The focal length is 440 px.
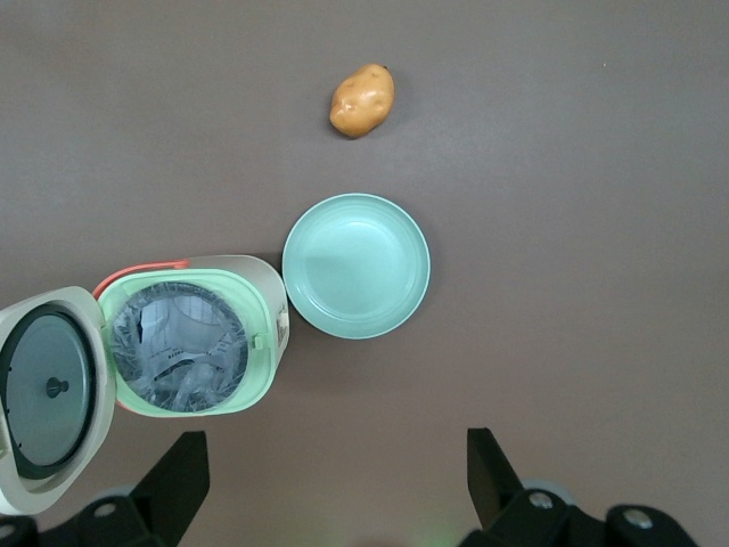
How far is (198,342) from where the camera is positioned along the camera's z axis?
44.0 cm

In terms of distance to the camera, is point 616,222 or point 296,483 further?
point 296,483

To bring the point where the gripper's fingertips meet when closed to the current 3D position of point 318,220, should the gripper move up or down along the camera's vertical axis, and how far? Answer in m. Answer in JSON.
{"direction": "up", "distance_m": 0.126}

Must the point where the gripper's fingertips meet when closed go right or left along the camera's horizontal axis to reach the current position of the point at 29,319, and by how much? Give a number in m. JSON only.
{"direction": "left", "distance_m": 0.263}

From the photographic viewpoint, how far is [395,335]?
63.4cm

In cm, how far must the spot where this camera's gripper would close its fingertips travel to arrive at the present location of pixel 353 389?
50.7

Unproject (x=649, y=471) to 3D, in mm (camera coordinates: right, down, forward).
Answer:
(438, 308, 679)

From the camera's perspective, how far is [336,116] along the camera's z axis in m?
0.537

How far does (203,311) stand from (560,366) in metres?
0.505

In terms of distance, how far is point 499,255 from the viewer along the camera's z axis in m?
0.614

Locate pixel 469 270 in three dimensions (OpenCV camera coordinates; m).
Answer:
(0.141, -0.005, 0.618)

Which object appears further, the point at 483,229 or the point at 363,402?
the point at 363,402

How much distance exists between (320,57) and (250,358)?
388mm

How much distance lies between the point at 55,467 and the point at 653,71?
0.802 meters

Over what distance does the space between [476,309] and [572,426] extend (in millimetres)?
242

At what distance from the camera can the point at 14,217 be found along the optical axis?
595 mm

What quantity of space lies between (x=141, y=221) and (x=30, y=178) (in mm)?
157

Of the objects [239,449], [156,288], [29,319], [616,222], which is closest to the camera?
[29,319]

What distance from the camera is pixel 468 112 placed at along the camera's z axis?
1.897 ft

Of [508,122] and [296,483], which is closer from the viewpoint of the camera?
[508,122]

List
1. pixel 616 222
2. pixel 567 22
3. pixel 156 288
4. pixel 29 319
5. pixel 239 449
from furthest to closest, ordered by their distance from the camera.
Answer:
pixel 239 449, pixel 616 222, pixel 567 22, pixel 156 288, pixel 29 319

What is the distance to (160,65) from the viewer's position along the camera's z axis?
56.2 cm

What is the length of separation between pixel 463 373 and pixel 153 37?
61.8cm

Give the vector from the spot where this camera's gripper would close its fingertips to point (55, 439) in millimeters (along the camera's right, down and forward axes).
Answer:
(-265, 91, 224)

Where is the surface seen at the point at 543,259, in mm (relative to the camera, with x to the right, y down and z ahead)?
(245, -21, 616)

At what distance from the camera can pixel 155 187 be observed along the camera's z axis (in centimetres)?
59.1

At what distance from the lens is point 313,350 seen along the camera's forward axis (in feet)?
2.088
